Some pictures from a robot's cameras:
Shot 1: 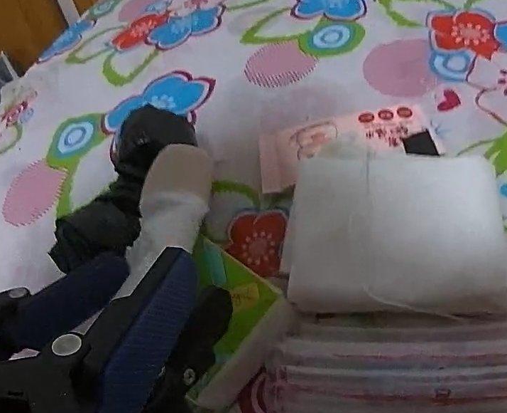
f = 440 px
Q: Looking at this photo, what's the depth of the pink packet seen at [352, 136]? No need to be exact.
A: 22 centimeters.
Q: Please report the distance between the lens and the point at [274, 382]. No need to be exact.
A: 15 centimeters.
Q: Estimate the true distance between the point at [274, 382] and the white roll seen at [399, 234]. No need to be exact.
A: 7 centimeters.
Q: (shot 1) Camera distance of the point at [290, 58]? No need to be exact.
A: 29 centimeters.
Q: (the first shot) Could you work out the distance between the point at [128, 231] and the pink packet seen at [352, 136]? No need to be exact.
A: 12 centimeters.
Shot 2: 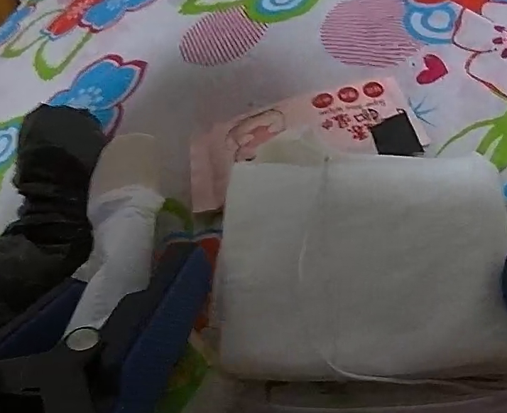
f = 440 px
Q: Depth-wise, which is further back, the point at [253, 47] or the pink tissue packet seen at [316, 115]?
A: The point at [253, 47].
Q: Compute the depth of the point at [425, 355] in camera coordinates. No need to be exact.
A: 10 centimeters.
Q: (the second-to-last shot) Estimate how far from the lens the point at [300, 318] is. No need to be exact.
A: 17 centimeters.
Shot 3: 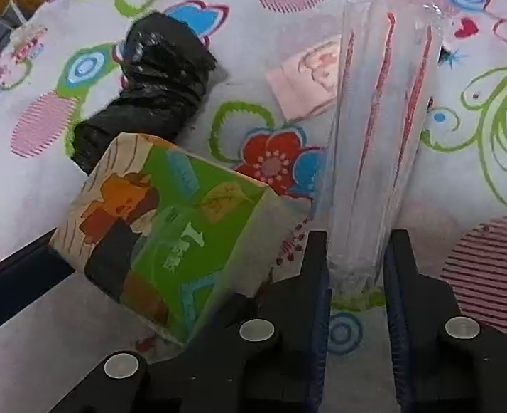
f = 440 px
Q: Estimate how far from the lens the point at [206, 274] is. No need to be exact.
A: 12 centimeters.
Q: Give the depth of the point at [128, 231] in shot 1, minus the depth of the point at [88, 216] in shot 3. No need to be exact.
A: 5 centimeters.
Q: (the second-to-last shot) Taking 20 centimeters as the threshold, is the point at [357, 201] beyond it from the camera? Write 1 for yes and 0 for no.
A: 0
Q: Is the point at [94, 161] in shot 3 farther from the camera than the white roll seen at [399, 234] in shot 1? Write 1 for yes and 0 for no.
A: 1
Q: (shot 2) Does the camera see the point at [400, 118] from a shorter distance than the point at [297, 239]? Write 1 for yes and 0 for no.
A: 0
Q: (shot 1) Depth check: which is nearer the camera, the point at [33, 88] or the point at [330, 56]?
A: The point at [330, 56].
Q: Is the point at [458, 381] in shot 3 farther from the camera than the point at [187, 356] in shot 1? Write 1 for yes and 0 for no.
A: 0
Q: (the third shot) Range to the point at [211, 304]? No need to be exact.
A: 12 centimeters.
